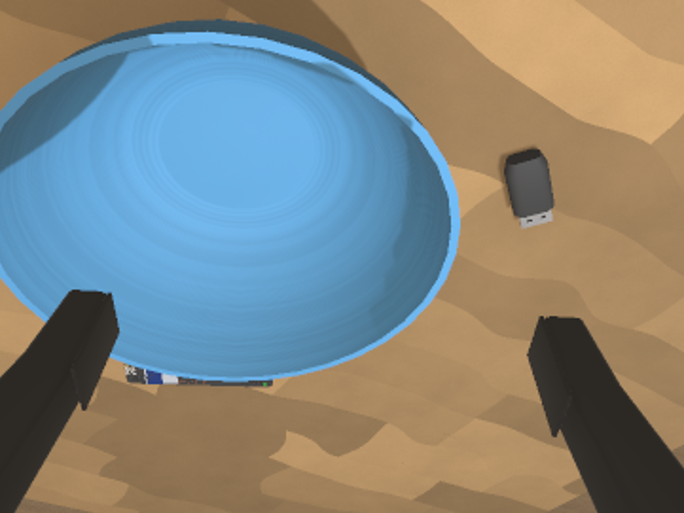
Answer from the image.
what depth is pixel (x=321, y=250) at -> ~265 mm.
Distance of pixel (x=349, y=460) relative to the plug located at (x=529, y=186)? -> ~273 mm.
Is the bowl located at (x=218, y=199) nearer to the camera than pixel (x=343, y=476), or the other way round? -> The bowl located at (x=218, y=199).
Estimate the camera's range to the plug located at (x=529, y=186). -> ~256 mm.
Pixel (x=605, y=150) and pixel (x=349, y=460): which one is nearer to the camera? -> Pixel (x=605, y=150).
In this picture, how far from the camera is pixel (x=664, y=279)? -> ~320 mm.
